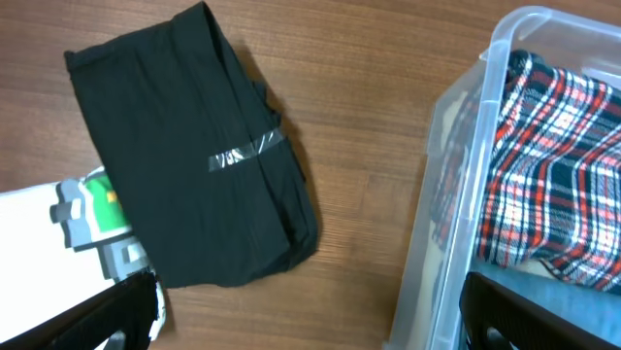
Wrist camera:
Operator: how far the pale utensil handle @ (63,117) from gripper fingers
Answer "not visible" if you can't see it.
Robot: not visible
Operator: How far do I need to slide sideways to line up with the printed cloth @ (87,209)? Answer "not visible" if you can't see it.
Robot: From here, 8.2 inches to the left.
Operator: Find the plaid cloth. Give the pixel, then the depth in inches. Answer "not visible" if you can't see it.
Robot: (553,185), 10.4 inches
